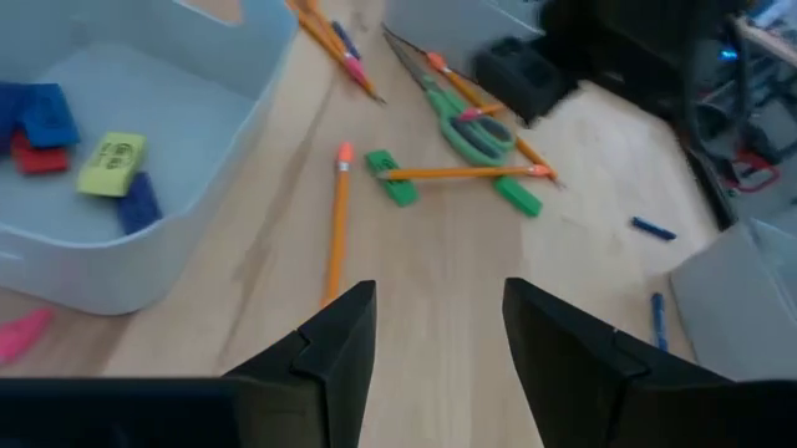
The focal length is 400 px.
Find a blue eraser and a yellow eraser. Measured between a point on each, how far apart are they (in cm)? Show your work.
Blue eraser: pixel (140, 213), depth ≈ 21.1 cm
Yellow eraser: pixel (108, 169), depth ≈ 21.2 cm
Gap in the image plane ≈ 2.9 cm
Depth gap = 21.2 - 21.1 = 0.1 cm
Total distance = √(gap in the image plane² + depth gap²) = √(2.9² + 0.1²) = 2.9 cm
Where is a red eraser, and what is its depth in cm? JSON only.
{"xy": [37, 161], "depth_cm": 20.7}
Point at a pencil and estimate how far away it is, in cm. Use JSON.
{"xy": [346, 151], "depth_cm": 30.3}
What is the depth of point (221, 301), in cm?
21.3
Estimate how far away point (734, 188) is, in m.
2.662
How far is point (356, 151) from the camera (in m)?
0.316
